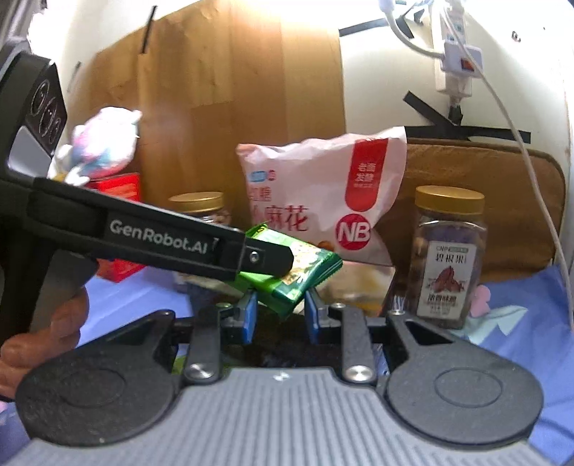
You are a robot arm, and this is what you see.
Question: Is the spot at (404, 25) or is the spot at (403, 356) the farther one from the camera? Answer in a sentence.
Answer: The spot at (404, 25) is more distant.

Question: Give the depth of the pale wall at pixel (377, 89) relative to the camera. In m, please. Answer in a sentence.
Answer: The depth is 0.330 meters.

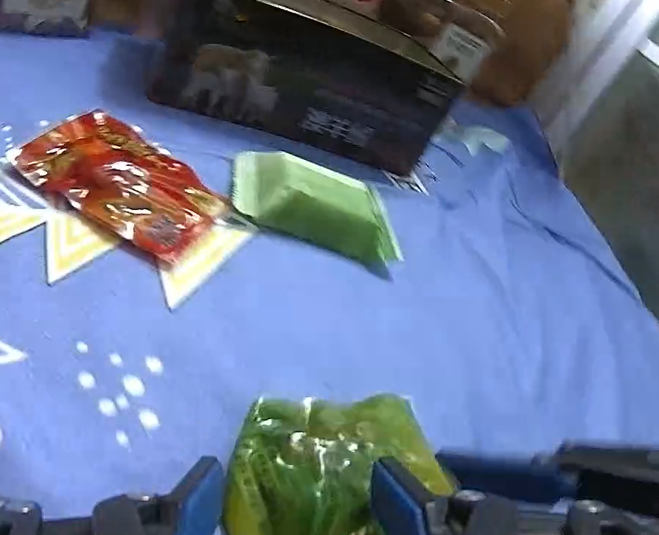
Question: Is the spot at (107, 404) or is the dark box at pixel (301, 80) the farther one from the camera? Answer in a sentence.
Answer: The dark box at pixel (301, 80) is more distant.

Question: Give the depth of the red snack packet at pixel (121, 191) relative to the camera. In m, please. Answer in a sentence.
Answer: The depth is 0.222 meters.

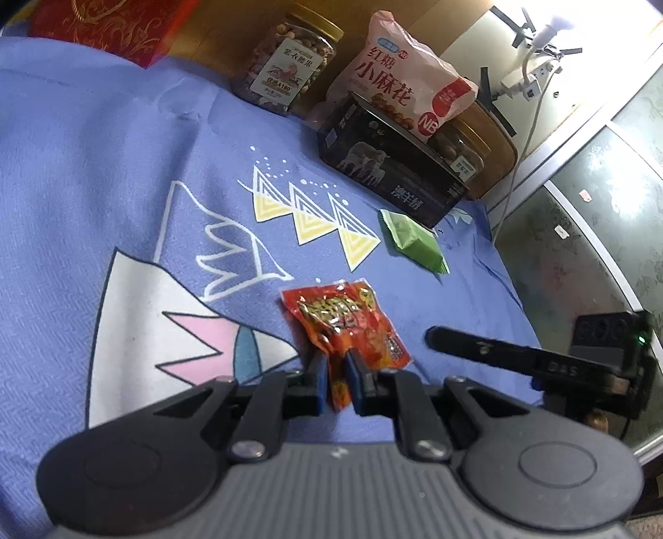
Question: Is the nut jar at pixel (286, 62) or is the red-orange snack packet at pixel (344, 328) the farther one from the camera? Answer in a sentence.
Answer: The nut jar is more distant.

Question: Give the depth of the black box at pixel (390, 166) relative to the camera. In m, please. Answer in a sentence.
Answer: The depth is 0.368 meters.

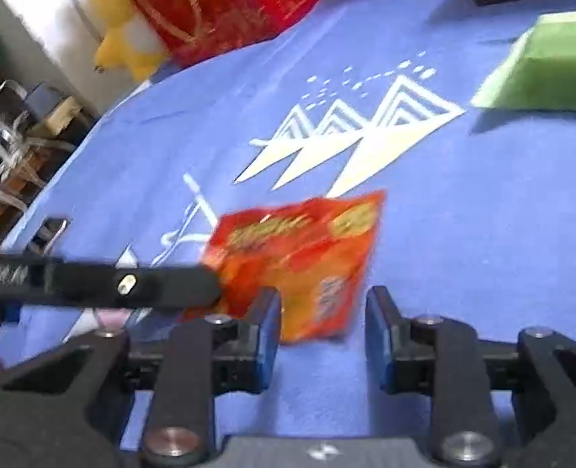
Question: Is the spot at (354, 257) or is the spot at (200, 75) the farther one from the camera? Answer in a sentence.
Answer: The spot at (200, 75) is more distant.

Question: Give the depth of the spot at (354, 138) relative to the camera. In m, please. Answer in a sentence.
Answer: The depth is 0.254 meters.

